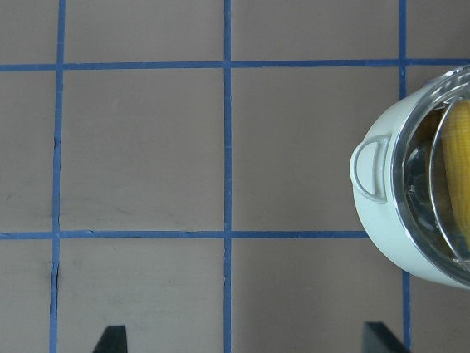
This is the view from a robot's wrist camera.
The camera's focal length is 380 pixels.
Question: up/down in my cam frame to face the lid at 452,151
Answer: Up.

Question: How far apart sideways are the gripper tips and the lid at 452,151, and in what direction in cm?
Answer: Right: 26.9 cm.

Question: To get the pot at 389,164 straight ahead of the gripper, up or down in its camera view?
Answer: Up.

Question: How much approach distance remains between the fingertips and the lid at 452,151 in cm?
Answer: 29.7 cm.

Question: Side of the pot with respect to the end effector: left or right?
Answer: Right.

